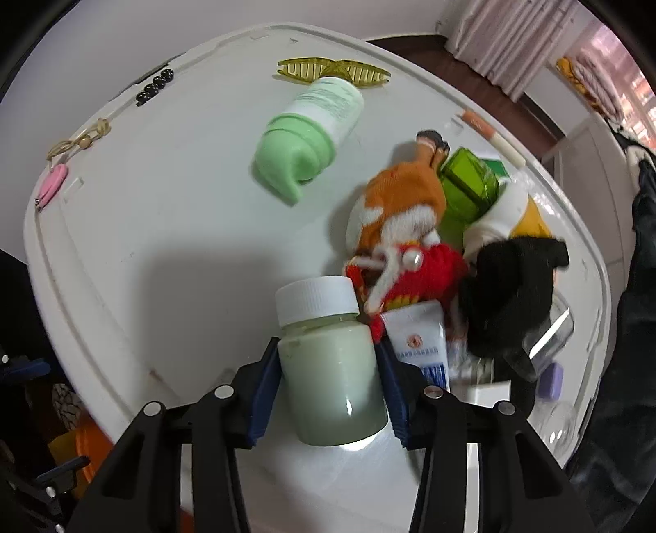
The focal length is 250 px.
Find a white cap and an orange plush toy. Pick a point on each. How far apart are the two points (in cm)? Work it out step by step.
White cap: at (310, 298), depth ~ 9.7 cm
Orange plush toy: at (399, 208), depth ~ 11.2 cm
Offset in the image plane ~ 5.8 cm
Depth offset = 11.2 - 9.7 = 1.5 cm
Distance = sqrt(offset in the image plane**2 + depth offset**2) = sqrt(5.8**2 + 1.5**2) = 6.0 cm
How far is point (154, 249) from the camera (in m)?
0.126
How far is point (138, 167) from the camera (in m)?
0.136
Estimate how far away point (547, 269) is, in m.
0.071
